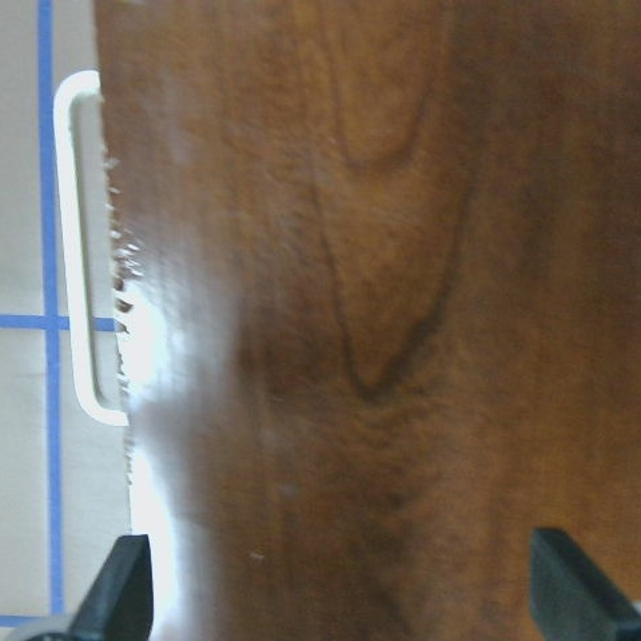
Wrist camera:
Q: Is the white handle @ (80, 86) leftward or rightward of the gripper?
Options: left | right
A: left
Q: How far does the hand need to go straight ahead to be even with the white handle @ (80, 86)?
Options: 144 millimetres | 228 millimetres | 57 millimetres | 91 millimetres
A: 144 millimetres
